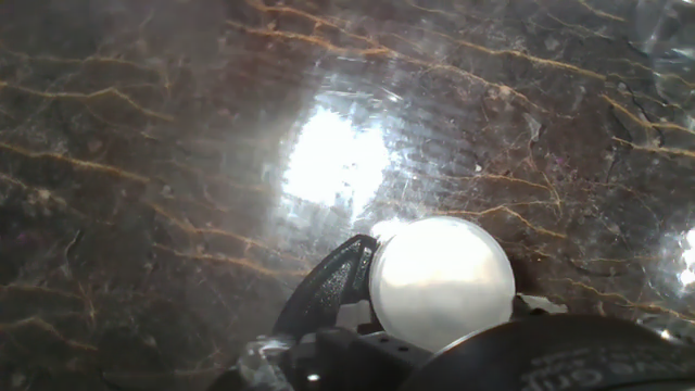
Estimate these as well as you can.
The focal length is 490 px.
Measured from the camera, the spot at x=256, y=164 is 31 cm away.
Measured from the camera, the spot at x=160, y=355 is 30 cm away.
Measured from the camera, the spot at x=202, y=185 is 31 cm away.
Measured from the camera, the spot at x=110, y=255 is 30 cm away.
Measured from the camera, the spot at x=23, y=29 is 31 cm away.
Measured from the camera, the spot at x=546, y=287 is 31 cm away.
